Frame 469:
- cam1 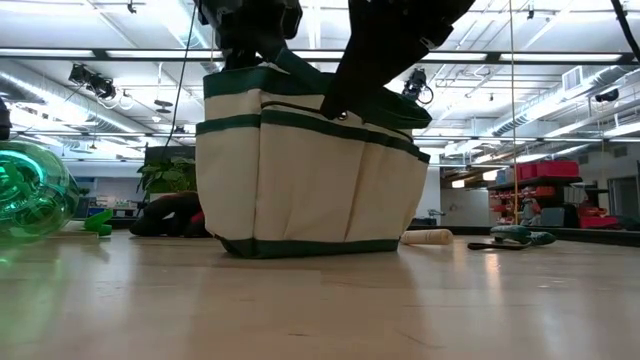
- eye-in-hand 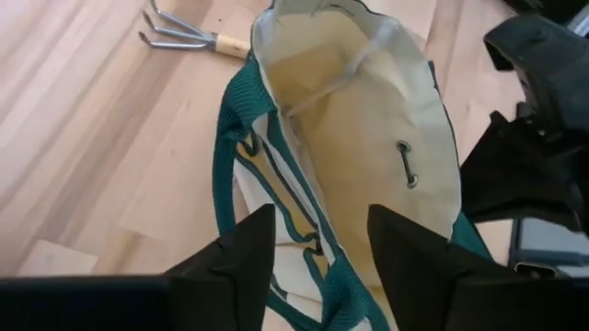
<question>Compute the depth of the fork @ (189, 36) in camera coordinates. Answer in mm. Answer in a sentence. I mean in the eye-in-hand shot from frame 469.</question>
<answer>It's about 279 mm away.</answer>
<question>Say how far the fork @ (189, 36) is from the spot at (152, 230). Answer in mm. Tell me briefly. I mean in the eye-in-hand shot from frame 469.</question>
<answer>180 mm or so.</answer>
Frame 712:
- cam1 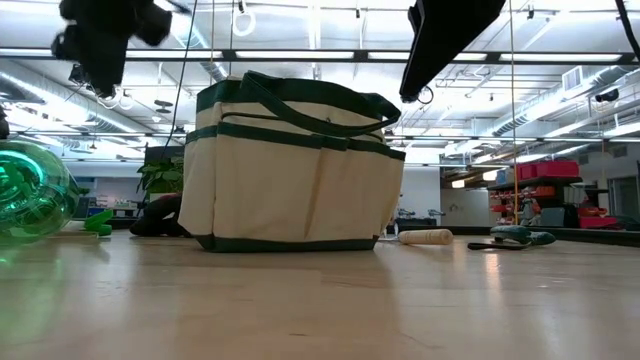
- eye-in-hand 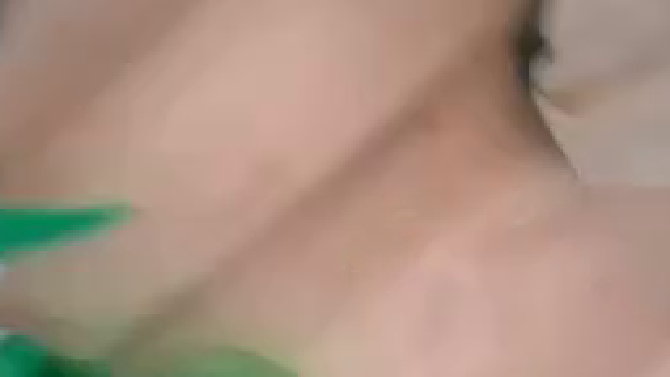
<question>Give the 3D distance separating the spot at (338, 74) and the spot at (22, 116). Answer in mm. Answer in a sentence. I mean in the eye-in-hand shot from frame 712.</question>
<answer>That's roughly 101 mm.</answer>
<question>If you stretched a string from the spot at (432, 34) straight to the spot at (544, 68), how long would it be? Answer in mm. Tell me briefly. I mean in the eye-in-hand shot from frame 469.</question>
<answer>Looks like 330 mm.</answer>
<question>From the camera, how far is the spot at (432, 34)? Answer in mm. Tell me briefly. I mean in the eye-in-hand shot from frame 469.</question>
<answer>403 mm or so.</answer>
